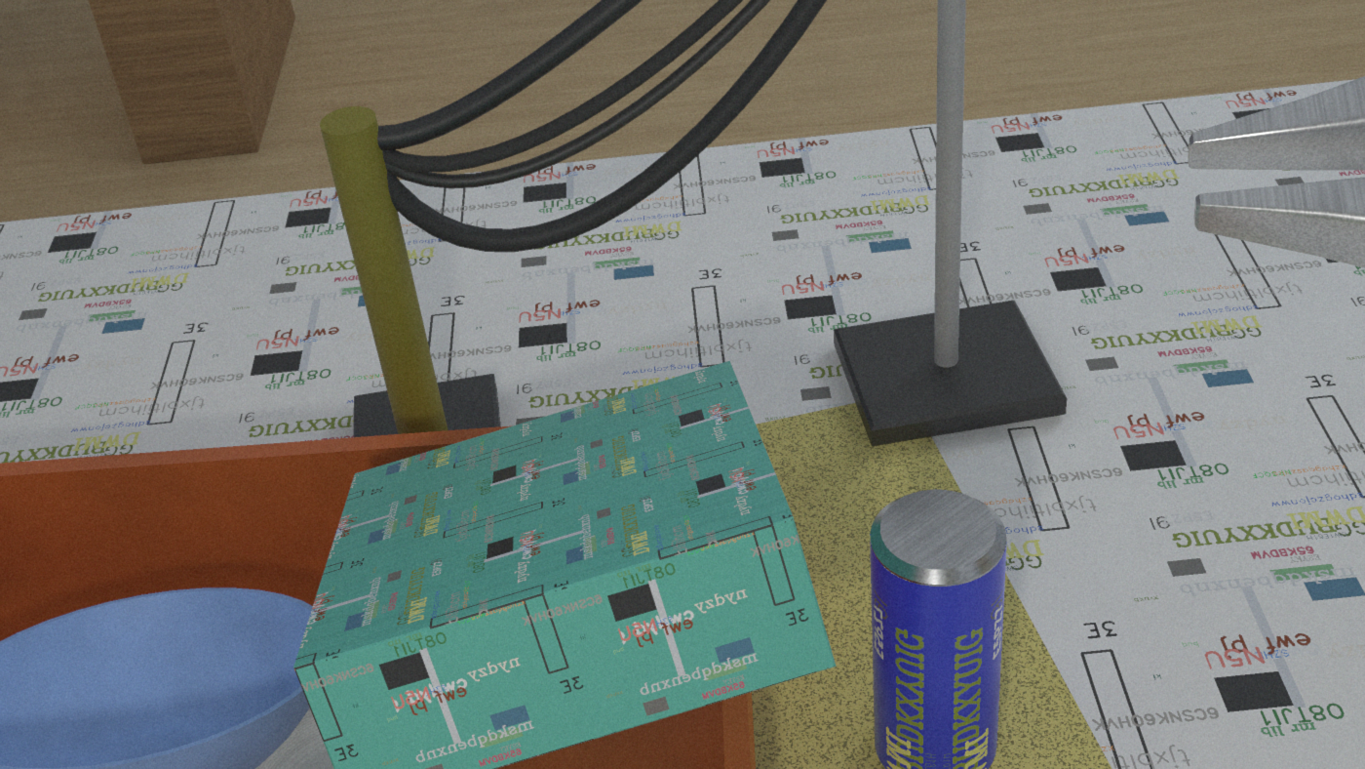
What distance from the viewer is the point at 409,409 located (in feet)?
2.86

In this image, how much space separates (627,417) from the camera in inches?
28.34

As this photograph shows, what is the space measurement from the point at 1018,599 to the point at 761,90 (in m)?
2.12

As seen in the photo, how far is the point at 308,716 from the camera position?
75.9cm

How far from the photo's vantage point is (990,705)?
68.9 cm

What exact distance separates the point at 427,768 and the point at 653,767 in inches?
6.92

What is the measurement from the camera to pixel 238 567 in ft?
2.82

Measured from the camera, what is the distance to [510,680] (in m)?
0.57

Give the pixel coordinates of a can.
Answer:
(937, 630)

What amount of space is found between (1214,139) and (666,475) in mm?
233

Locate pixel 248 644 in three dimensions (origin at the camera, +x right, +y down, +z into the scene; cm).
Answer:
(-20.0, 12.0, 76.7)

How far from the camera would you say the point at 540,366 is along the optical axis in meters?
0.97

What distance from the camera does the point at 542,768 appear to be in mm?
740

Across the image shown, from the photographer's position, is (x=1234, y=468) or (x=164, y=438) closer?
(x=1234, y=468)

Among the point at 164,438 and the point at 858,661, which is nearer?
the point at 858,661

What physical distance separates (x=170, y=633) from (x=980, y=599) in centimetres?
37.9

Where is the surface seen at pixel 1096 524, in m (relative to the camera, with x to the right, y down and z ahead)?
(0.207, 0.070, 0.834)

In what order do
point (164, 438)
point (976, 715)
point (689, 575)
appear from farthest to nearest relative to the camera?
point (164, 438) → point (976, 715) → point (689, 575)
